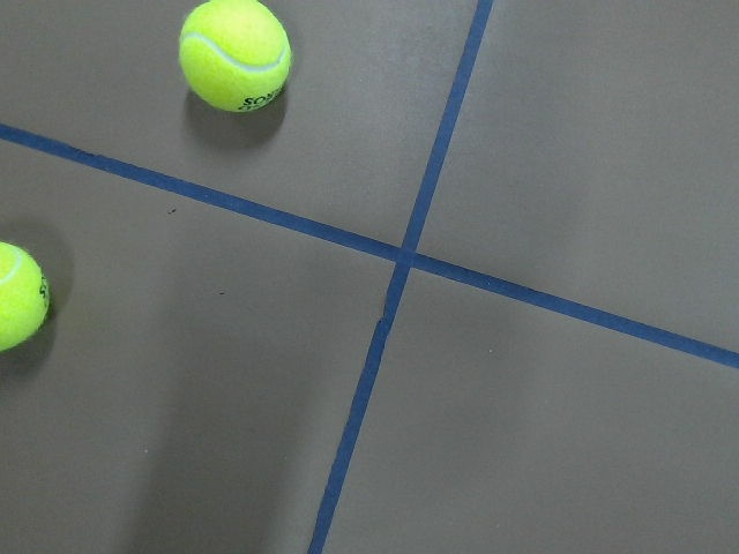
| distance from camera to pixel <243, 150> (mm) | 361 |
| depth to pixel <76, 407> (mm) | 345 |
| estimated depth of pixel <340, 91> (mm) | 365 |
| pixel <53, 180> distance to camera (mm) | 358 |
